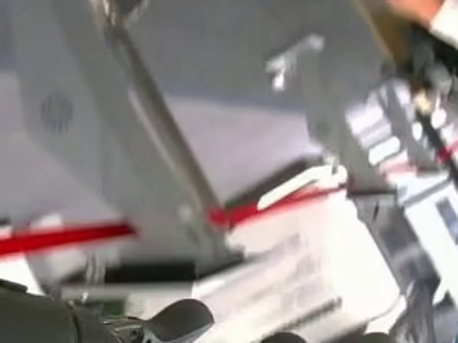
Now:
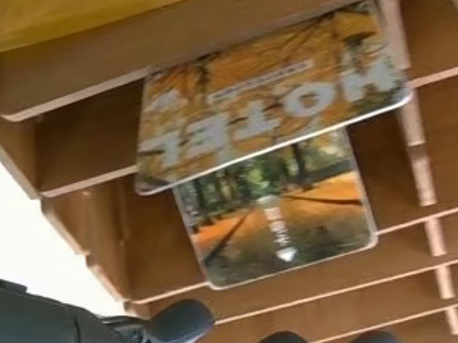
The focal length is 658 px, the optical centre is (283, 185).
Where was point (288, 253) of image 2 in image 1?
out of view
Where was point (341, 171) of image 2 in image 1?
out of view
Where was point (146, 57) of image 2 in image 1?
out of view
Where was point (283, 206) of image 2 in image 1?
out of view
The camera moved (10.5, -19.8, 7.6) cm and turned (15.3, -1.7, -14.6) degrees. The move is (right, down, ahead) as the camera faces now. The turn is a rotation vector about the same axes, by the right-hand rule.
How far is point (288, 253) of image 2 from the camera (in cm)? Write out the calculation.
Match in image 1: out of view, so can't triangulate
Depth by eye ≈ 20.1 cm
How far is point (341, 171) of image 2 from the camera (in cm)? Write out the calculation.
Match in image 1: out of view, so can't triangulate
Depth by eye ≈ 19.5 cm
